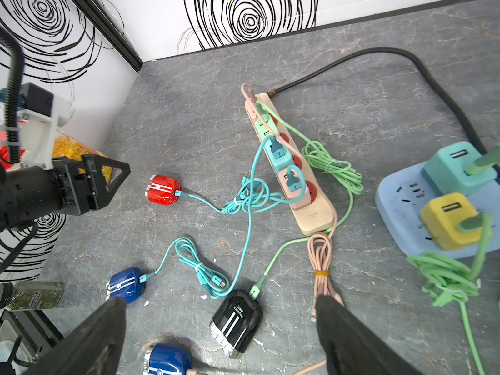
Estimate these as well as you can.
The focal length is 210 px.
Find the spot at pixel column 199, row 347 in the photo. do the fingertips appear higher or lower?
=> higher
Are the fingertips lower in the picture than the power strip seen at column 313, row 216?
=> yes
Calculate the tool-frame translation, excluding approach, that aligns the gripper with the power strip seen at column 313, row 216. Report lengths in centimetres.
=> 12 to the right; 7 down
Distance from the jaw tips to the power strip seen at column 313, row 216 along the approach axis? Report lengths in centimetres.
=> 17
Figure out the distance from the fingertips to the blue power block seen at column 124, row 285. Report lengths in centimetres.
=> 34
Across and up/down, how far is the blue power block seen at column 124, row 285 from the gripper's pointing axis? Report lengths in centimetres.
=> 17 to the left; 22 down
